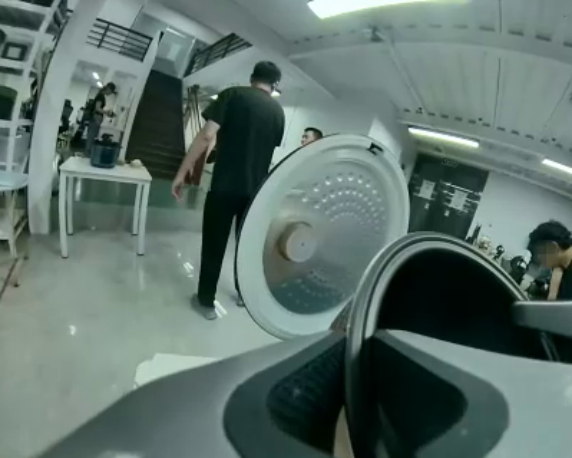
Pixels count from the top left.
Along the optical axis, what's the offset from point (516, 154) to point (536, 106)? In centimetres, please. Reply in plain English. That's about -101.9 cm.
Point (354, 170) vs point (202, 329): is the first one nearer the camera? yes
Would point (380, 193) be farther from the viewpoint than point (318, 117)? no
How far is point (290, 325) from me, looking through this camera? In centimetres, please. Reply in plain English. Depth: 24.9 cm.
